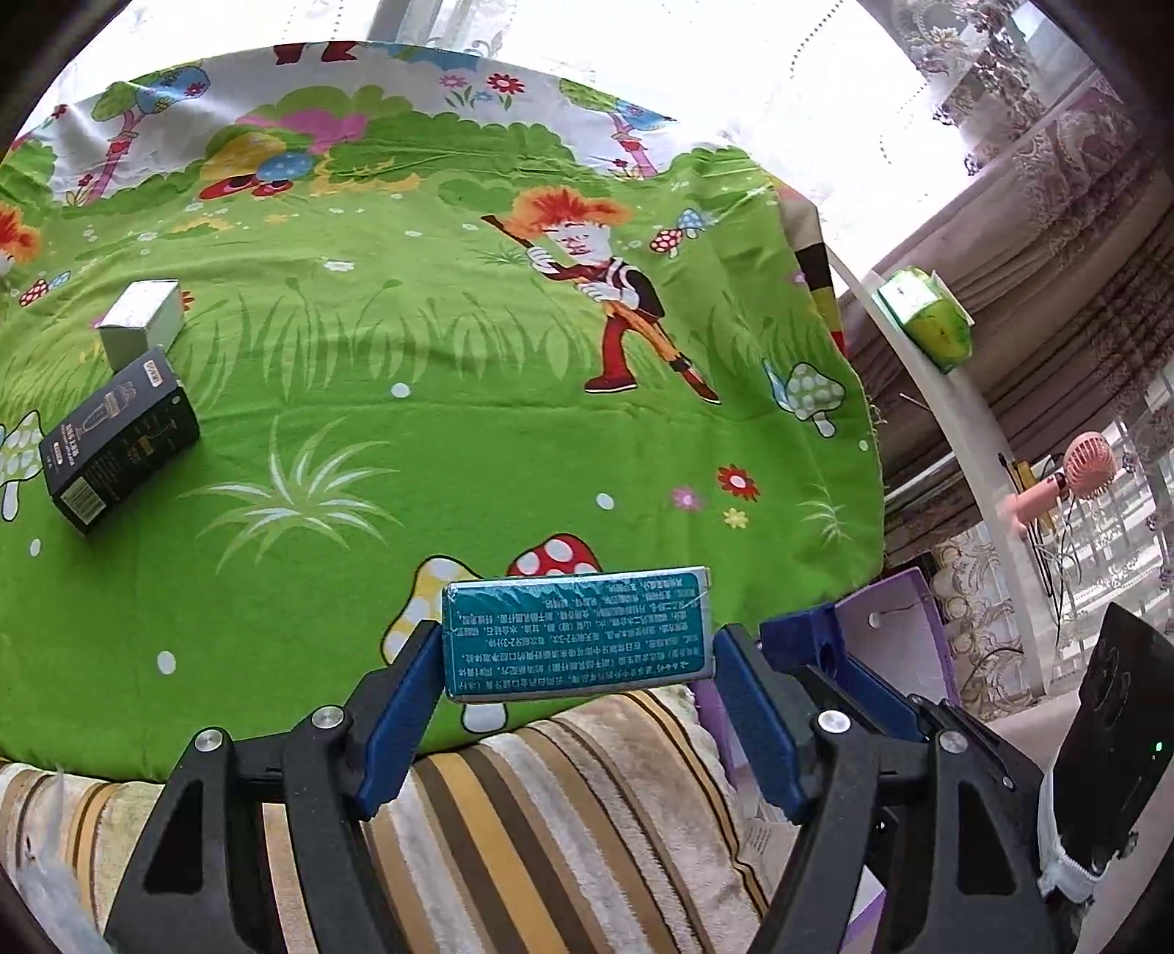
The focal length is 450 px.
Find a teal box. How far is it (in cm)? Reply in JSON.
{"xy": [544, 637], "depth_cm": 10.6}
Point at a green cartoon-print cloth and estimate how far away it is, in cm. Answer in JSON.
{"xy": [499, 319], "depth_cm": 27.6}
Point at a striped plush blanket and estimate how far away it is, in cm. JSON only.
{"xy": [585, 829], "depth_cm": 11.5}
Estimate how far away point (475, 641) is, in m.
0.104
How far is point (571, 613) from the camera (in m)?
0.109
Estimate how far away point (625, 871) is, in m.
0.105
